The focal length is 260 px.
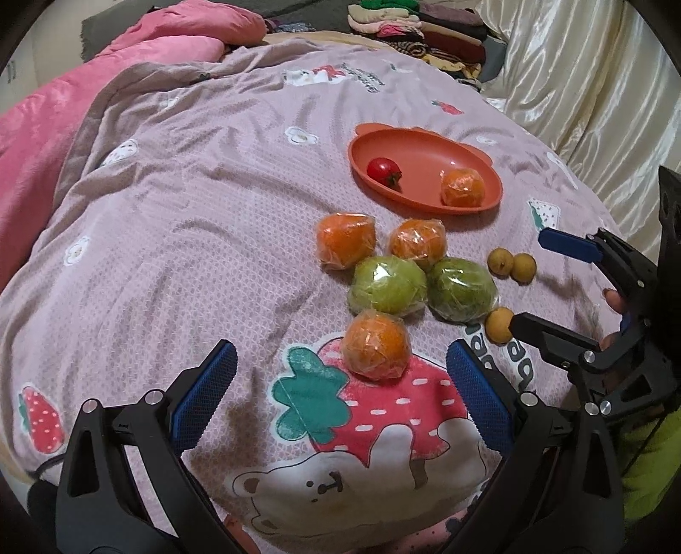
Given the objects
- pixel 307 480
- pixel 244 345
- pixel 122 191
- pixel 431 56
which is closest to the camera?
pixel 307 480

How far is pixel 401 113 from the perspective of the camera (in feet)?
1.06

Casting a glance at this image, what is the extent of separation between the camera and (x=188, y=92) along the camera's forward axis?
0.28m

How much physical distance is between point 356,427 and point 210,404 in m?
0.08

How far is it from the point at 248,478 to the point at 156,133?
33.9 cm

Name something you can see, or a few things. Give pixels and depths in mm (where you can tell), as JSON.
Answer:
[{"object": "wrapped orange", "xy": [462, 186], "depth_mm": 199}, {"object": "mauve printed blanket", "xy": [191, 212], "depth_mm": 181}, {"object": "orange-red plate", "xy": [425, 147], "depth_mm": 263}, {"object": "cherry tomato", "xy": [384, 170], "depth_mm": 215}, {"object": "cream satin curtain", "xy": [596, 85]}, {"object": "pink duvet", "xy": [51, 141]}]

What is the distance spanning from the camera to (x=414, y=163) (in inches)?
9.94

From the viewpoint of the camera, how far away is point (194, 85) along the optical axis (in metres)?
0.31

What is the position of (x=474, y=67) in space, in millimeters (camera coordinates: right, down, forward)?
(921, -1413, 1208)

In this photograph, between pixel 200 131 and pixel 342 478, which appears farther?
pixel 200 131

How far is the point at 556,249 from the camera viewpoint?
15.7cm

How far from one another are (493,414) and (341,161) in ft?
0.78

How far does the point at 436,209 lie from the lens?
196mm

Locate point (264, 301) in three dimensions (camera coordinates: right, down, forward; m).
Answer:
(-0.045, 0.016, 0.149)

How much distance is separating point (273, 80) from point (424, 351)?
454mm

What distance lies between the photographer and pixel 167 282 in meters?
0.14

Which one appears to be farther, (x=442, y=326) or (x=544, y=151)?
(x=544, y=151)

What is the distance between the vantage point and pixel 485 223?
215 millimetres
